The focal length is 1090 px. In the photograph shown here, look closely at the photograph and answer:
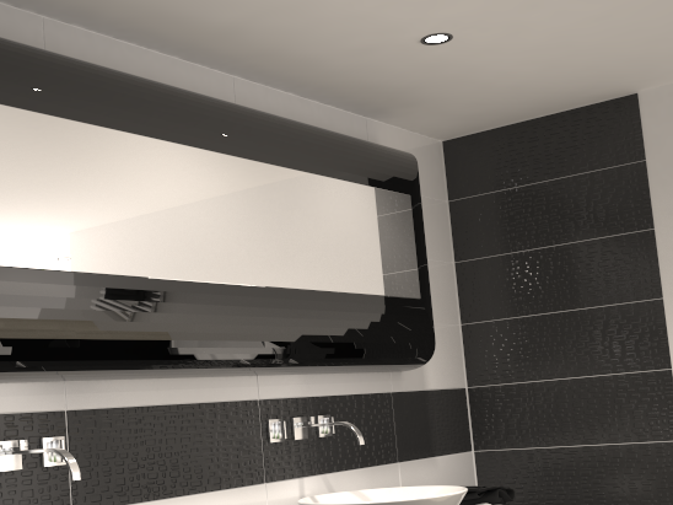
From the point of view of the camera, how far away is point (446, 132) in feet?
16.0

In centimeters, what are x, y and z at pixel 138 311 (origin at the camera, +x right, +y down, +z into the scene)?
(-53, 16, 286)

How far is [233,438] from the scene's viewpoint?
3.48 m

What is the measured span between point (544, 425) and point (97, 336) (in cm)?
246

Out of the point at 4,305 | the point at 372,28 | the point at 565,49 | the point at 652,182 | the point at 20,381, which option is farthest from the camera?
the point at 652,182

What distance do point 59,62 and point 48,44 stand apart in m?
0.30

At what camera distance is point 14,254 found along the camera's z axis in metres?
2.52

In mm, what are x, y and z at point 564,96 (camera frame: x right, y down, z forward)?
(913, -626, 4499)

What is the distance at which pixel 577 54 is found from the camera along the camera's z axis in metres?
3.97

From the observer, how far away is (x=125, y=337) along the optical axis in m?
2.84

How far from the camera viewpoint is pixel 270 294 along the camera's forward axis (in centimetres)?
334

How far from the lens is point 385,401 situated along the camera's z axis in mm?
4280

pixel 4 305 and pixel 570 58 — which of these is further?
pixel 570 58

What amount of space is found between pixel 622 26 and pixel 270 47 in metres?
1.17

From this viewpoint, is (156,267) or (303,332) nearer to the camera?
(156,267)

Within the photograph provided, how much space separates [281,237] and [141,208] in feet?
2.06

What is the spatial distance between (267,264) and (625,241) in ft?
5.95

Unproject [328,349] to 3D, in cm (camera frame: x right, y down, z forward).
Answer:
(-3, 33, 366)

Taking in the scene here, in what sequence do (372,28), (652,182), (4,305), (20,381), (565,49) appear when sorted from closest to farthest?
(4,305) → (20,381) → (372,28) → (565,49) → (652,182)

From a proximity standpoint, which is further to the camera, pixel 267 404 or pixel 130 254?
pixel 267 404

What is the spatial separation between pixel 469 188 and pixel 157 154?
2.21 m

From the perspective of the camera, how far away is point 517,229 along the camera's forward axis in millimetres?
4780

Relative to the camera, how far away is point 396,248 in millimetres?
4010
